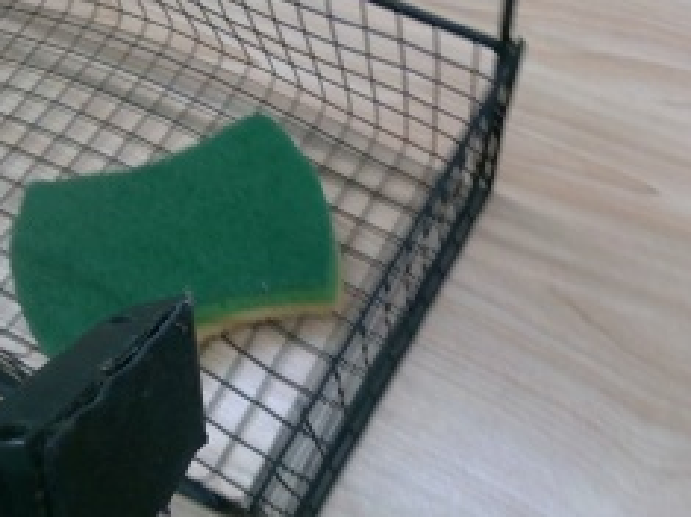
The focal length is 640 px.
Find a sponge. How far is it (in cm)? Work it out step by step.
Pixel: (204, 224)
Edges: (14, 270), (328, 206)
Apparent size = √((328 − 14)² + (270 − 206)²) = 320 px
Actual size ≈ 10.4 cm
Depth = focal length × actual size ÷ apparent size = 640 × 10.4 ÷ 320 = 20.8 cm
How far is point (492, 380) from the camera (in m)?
0.215
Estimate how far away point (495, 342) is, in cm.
22.1
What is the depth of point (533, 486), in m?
0.200
